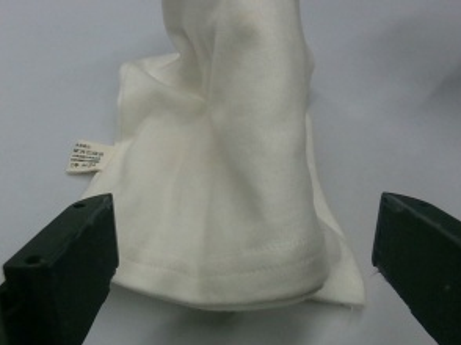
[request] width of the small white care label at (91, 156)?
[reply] 2.0 centimeters
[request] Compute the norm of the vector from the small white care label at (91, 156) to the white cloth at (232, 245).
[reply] 11.0 centimeters
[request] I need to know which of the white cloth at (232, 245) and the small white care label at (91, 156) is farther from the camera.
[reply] the small white care label
